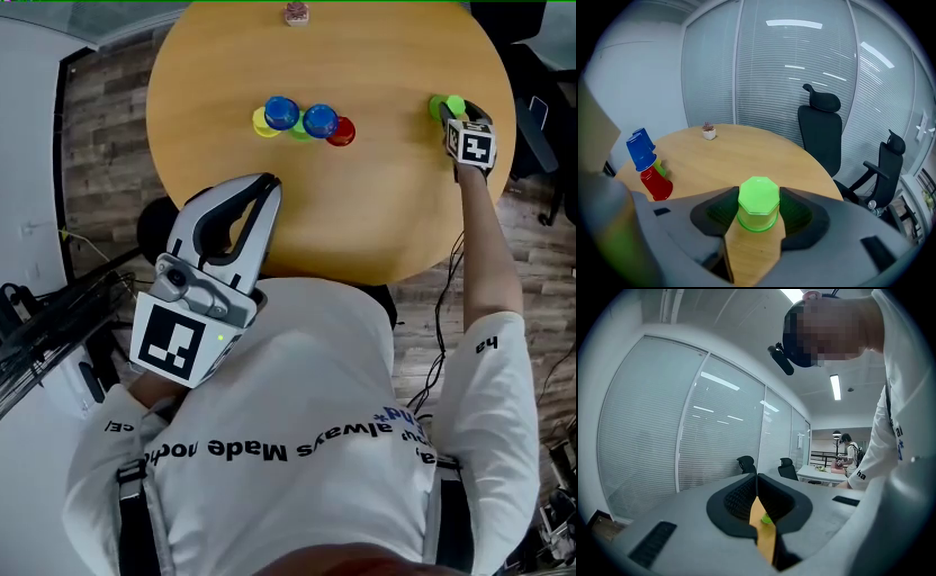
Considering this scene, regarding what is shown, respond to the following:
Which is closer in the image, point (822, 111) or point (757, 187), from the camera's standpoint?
point (757, 187)

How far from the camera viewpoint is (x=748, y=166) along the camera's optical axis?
27.8 centimetres

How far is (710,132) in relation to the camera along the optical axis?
388 mm

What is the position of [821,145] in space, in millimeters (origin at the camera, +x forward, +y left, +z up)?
(408, -363, 1)

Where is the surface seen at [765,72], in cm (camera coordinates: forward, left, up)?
(59.2, -6.8, 62.8)

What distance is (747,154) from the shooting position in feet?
1.097

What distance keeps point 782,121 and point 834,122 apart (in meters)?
0.437

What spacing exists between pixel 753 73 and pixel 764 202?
0.901 meters

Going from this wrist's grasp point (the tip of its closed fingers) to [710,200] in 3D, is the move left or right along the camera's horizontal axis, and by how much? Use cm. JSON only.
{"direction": "left", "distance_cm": 3.2}

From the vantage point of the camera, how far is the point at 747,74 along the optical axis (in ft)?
2.129

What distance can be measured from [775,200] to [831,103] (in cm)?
68.5

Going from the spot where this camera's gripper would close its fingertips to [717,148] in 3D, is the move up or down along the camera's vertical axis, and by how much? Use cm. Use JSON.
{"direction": "up", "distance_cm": 3.9}

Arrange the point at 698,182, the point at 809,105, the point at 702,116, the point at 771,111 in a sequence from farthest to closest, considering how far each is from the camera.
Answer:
1. the point at 702,116
2. the point at 771,111
3. the point at 809,105
4. the point at 698,182

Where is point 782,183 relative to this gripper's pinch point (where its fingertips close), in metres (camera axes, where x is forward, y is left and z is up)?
(0.120, -0.080, -0.056)

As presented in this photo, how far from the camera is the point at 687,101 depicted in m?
1.064

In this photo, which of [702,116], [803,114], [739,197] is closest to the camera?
[739,197]

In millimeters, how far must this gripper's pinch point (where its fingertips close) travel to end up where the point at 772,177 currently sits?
151

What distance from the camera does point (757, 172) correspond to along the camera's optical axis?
0.844 ft

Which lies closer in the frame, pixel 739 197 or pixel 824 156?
pixel 739 197

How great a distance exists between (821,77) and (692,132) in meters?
1.025

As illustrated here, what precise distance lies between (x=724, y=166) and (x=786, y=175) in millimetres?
206

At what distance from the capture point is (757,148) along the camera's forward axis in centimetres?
37.4

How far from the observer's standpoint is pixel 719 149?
1.133ft

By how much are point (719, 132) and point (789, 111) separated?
1.936 feet

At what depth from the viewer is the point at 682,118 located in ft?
3.908

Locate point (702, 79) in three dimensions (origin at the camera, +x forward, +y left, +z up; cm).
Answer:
(79.6, 70.6, 84.5)

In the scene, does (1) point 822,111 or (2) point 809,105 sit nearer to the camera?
(1) point 822,111
